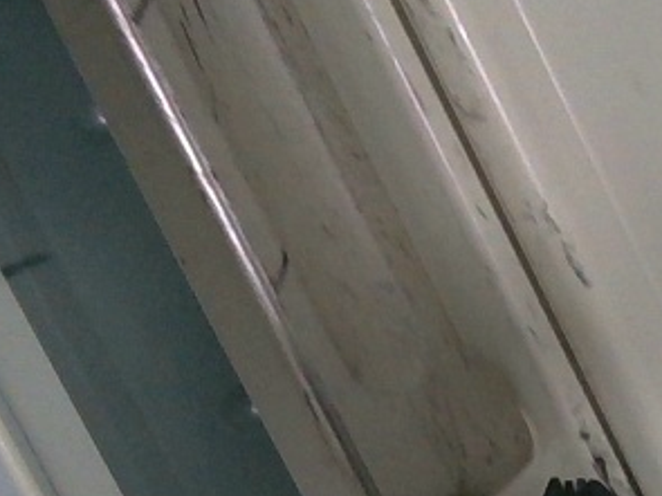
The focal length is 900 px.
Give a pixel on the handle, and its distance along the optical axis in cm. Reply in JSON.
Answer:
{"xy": [268, 245], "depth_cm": 9.5}

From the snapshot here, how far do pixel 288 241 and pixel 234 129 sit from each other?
0.01 metres

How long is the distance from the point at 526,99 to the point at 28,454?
0.558 ft

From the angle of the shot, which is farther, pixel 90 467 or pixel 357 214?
pixel 90 467

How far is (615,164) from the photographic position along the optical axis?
11.3 centimetres

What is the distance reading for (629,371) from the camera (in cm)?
10.1

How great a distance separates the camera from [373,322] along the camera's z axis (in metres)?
0.10

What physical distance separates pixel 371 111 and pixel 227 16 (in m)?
0.02

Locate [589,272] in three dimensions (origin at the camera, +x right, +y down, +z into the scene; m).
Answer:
(0.030, 0.003, 0.101)

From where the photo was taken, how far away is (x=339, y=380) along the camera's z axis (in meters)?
0.09

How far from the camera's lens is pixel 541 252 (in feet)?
0.33

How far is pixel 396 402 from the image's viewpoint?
9.8 centimetres

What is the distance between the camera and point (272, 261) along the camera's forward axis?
0.09 metres

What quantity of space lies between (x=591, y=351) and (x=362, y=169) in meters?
0.03

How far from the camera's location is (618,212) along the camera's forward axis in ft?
0.36

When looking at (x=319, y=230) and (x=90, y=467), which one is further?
(x=90, y=467)

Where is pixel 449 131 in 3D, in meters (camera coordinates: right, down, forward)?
(0.014, -0.014, 0.106)
